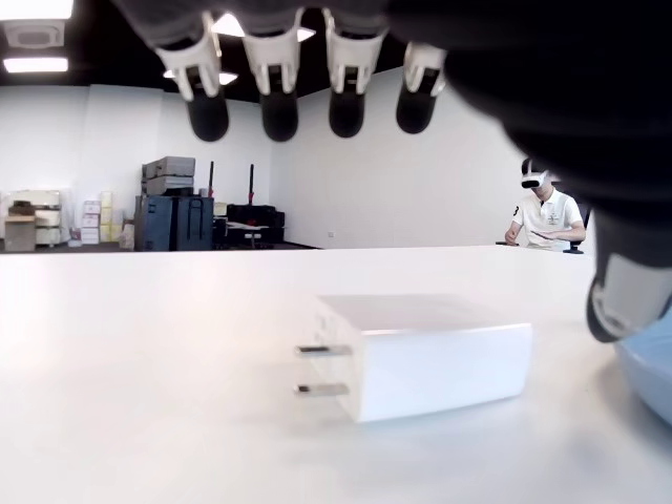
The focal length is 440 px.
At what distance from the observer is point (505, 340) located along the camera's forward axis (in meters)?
0.129

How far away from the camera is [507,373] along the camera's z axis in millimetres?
133

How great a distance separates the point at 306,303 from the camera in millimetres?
290

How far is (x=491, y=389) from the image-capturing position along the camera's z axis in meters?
0.133

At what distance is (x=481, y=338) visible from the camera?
0.413ft

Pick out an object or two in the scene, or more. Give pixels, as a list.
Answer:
- charger (419,353)

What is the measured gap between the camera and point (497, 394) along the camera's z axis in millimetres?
135

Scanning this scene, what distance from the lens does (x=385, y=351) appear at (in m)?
0.118
